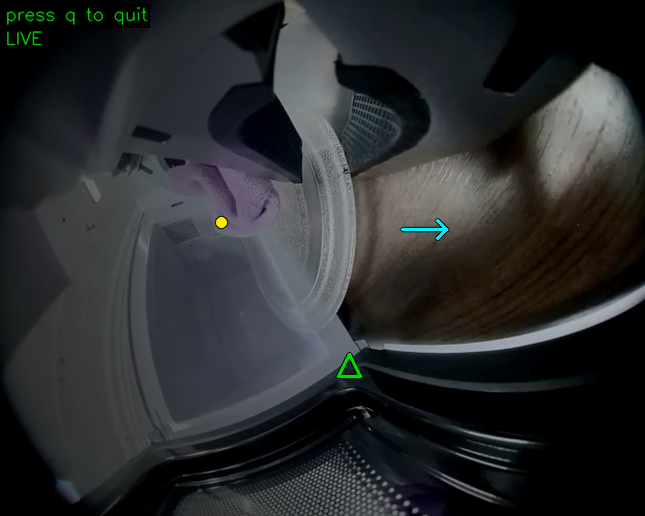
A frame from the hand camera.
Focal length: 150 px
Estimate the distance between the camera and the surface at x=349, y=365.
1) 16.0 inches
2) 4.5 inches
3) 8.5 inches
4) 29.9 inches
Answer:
2)
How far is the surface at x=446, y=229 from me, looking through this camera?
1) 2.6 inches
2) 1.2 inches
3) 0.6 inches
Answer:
1)
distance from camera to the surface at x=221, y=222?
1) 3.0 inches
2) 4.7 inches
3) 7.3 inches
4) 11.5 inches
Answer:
2)
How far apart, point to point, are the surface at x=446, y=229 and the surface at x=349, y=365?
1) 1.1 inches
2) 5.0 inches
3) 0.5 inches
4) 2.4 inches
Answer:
2)
